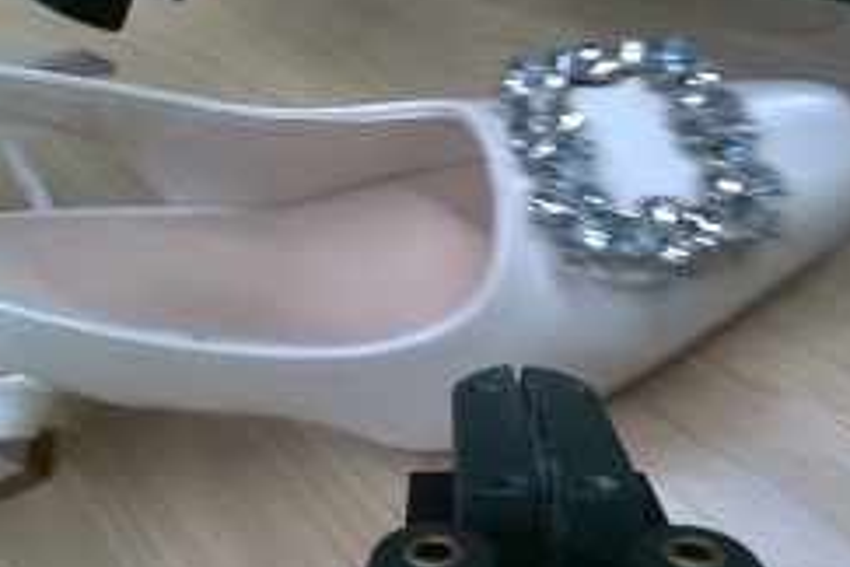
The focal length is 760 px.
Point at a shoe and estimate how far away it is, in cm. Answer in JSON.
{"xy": [383, 246], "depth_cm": 16.5}
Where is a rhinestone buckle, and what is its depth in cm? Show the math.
Pixel: (655, 239)
Edge pixels: (618, 48), (675, 275)
Span in pixels = sqrt((675 - 618)**2 + (275 - 48)**2) = 234 px
True span ~ 4.3 cm
Distance from the camera = focal length * true span / span in pixels = 760 * 4.3 / 234 = 14.0 cm
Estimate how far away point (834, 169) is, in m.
0.137
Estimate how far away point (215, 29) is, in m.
0.277
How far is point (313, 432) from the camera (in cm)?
17.3
